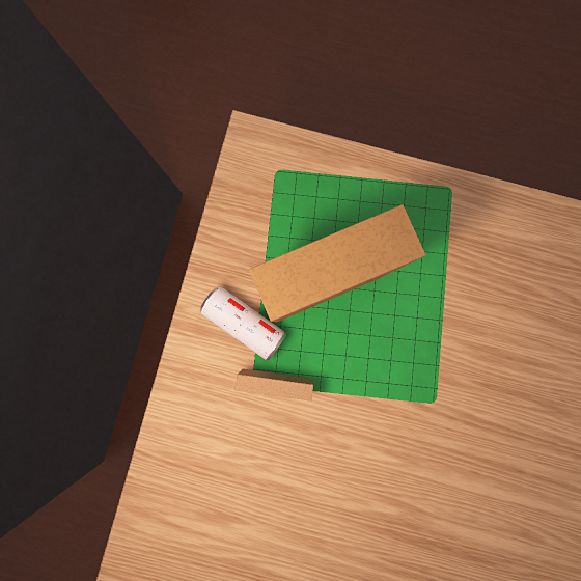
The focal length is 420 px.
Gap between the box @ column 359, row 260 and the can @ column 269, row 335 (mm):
5
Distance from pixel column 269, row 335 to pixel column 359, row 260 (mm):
230
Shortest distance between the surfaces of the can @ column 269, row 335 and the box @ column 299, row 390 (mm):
21
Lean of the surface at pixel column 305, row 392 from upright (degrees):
90
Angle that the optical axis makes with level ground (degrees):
86
